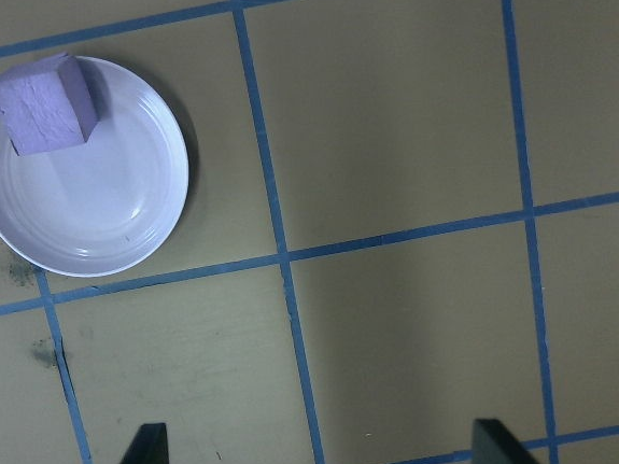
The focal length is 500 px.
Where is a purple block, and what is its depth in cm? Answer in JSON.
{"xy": [43, 101], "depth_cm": 40.1}
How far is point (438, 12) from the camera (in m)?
0.46
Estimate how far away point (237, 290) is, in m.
0.49
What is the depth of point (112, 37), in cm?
46.3
